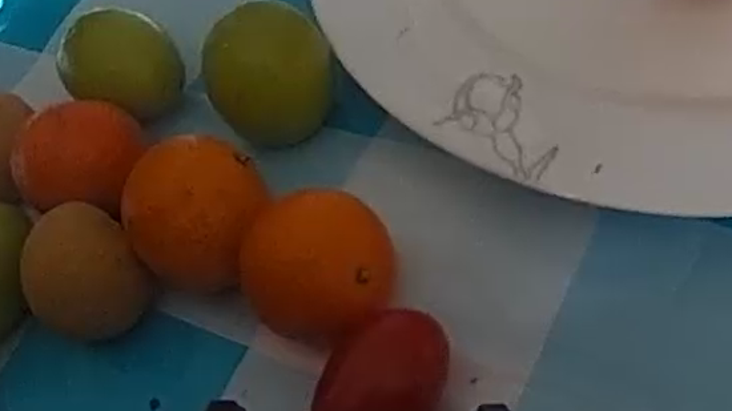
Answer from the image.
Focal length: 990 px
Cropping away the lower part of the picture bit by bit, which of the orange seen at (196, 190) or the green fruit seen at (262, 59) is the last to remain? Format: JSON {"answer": "the green fruit"}
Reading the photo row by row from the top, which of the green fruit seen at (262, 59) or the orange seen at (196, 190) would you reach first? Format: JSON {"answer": "the green fruit"}
